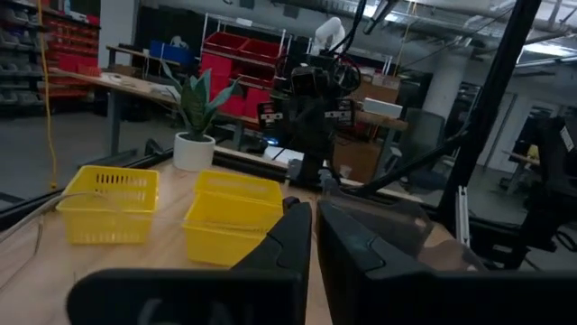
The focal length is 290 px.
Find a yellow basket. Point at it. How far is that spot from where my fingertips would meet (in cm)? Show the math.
Where the fingertips would meet: at (318, 216), depth ≈ 11.0 cm
Yellow basket: at (96, 226), depth ≈ 36.4 cm
Ahead = object depth - fingertip depth = 36.4 - 11.0 = 25.4 cm
Right of the fingertips ≈ -25.5 cm
Down from the fingertips ≈ 5.8 cm
Straight-line distance = √(ahead² + right² + down²) = √(25.4² + (-25.5)² + 5.8²) = 36.5 cm
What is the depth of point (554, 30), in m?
3.491
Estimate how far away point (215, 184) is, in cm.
53.3
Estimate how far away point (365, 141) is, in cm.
250.5
